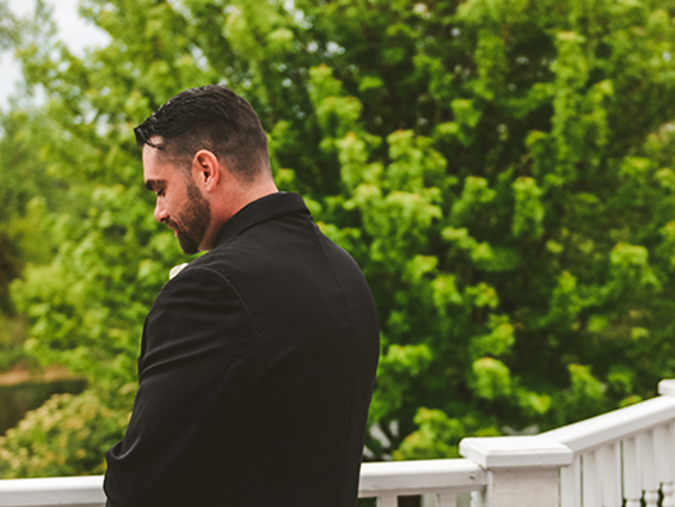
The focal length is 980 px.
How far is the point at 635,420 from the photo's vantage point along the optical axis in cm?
298

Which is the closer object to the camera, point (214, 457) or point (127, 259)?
point (214, 457)

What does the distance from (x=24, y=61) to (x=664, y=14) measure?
5.76 metres

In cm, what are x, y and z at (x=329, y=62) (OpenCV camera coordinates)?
(-5, -154, 815)

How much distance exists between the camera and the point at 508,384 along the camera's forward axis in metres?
6.75

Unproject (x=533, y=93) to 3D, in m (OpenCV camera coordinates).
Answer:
(1.43, -1.15, 7.12)

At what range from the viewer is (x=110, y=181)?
9013mm

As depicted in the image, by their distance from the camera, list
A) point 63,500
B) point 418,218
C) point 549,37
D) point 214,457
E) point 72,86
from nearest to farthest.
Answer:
point 214,457, point 63,500, point 418,218, point 549,37, point 72,86

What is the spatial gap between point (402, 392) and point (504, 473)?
488 cm

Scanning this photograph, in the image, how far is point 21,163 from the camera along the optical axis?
28.9 m

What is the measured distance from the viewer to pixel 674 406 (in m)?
3.18

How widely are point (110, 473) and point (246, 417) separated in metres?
0.25

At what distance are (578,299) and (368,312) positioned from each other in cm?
553

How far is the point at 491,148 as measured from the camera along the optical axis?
8.01 m

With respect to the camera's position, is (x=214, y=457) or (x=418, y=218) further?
(x=418, y=218)

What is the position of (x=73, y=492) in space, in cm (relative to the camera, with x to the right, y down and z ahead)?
(-60, 55, 229)

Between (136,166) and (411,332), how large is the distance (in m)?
2.51

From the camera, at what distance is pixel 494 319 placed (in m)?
7.02

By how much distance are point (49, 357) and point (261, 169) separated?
27.5 feet

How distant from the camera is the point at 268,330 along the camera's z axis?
1640mm

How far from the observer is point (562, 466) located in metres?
2.45

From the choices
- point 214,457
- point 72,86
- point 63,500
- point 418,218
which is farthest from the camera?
point 72,86

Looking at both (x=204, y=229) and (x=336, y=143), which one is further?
(x=336, y=143)
